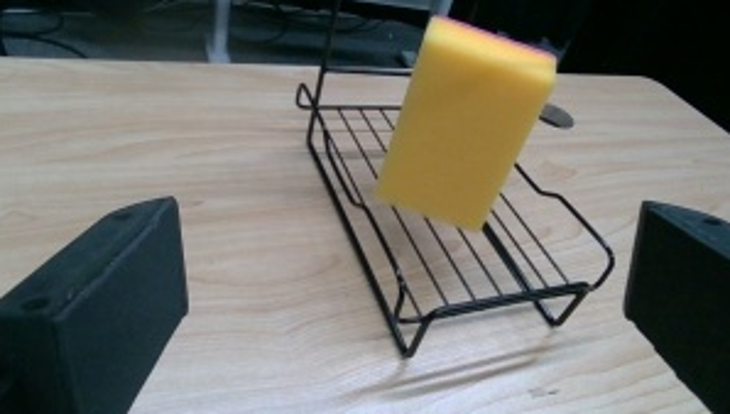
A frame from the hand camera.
Q1. Which object, the spot at pixel column 542, row 94 or the spot at pixel column 520, row 3, has more distance to the camera?
A1. spot at pixel column 520, row 3

Q2. Which object, the spot at pixel column 260, row 410 or the spot at pixel column 216, row 290, has more distance to the camera?
A2. spot at pixel column 216, row 290

Q3. The yellow foam sponge located at column 466, row 121 — depth? I need it in inches. Roughly is fine.
A3. 11

Q4. Give the 3D distance separating the yellow foam sponge located at column 466, row 121 and the spot at pixel column 216, row 290. I need it in inches. Roughly is fine.
A4. 6

Q5. From the camera, how far is the spot at pixel column 486, row 167? I need it in inches. Roughly is fine.
A5. 12

Q6. camera to the spot at pixel column 192, row 329 distance pls
I need it in inches. Roughly is fine.
A6. 11

Q7. How far from the camera would you say the spot at pixel column 265, row 304 is? I need it in inches. Roughly is fine.
A7. 12

